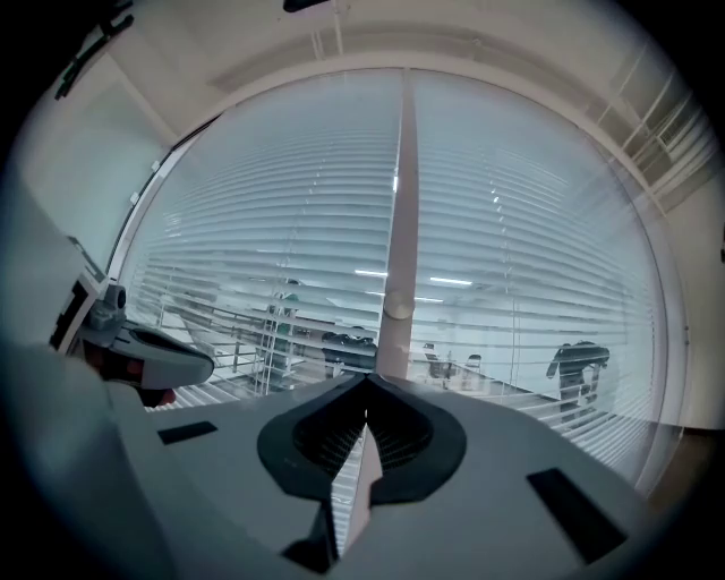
Q: Report the depth value at the spot at column 392, row 239.
A: Roughly 0.204 metres.
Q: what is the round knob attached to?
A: the round knob is on the vertical post between the two sets of blinds.
Q: the depth at the knob at column 398, row 307?
A: The camera is 0.181 metres from the knob at column 398, row 307.
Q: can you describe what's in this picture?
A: a wide fisheye view past a grey and black gripper shows a big window with horizontal blinds, a vertical post with a round knob in the middle, and a room with ceiling lights showing in the glass.
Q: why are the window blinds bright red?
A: they aren't red, they're a pale whitish grey.
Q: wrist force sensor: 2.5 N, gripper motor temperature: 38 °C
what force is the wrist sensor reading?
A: 2.5 N
